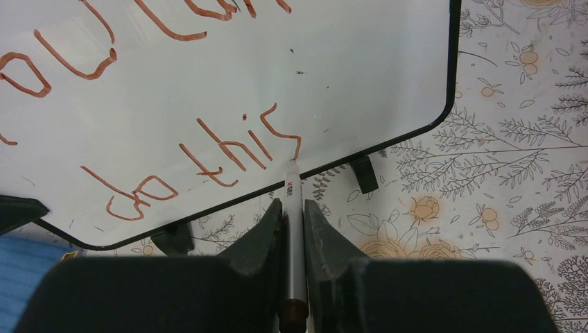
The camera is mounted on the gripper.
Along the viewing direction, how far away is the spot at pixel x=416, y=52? 16.8 cm
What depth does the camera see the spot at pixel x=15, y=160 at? 17.6 cm
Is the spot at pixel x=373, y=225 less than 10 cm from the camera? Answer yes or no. No
